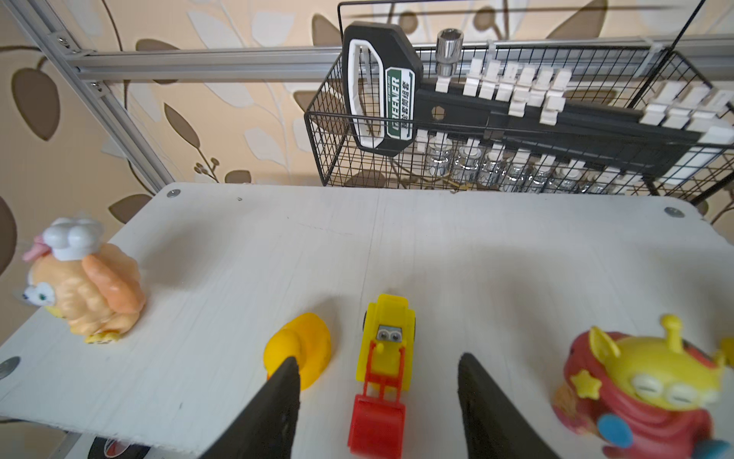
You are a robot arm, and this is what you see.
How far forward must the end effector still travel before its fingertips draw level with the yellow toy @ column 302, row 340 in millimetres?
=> 44 millimetres
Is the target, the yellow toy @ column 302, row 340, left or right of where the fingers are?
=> left
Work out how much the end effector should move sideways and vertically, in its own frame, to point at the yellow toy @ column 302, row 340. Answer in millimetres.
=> 42 millimetres left, then 35 millimetres down
